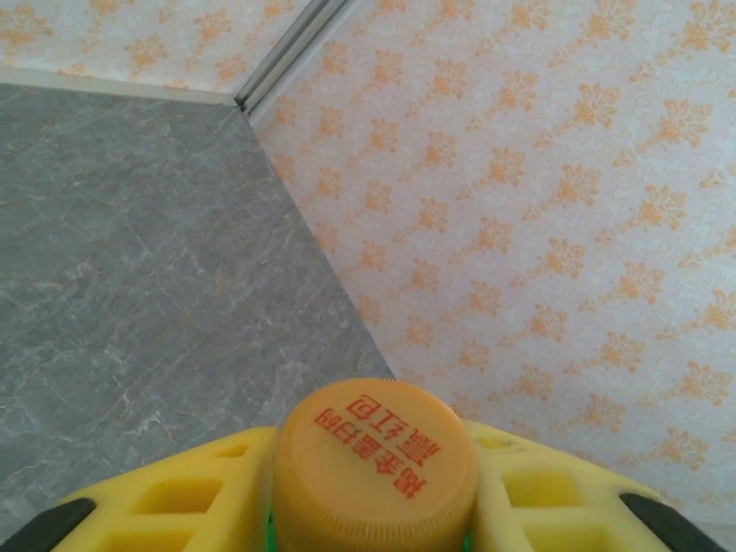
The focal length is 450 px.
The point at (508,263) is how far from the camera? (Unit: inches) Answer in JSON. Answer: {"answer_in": 24.8}
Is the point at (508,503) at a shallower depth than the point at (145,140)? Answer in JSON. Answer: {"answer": true}
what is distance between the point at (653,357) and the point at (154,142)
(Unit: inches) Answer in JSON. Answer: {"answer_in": 26.8}
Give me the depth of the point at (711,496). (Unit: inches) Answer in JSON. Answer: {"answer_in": 22.5}
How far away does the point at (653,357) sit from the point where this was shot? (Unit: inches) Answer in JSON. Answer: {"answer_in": 22.3}
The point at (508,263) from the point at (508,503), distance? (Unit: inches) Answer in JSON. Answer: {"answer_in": 23.6}
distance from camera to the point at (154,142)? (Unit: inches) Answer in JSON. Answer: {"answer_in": 22.0}
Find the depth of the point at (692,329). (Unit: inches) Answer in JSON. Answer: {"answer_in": 21.1}
